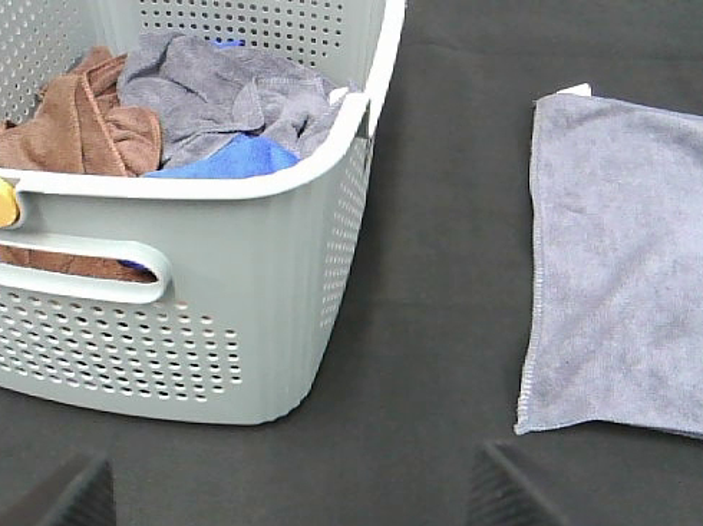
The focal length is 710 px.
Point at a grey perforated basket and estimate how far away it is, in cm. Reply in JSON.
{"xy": [220, 343], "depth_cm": 33.1}
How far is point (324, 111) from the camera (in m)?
0.522
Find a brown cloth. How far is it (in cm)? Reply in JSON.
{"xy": [79, 132], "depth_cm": 48.0}
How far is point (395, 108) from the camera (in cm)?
61.2
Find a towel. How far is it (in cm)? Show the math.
Location: (213, 93)
Edges: (121, 100), (329, 100)
Size in pixels = 329 - 121 = 208 px
Actual size ≈ 15.4 cm
Depth = focal length × actual size / size in pixels = 710 × 15.4 / 208 = 52.6 cm
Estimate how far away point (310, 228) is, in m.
0.285
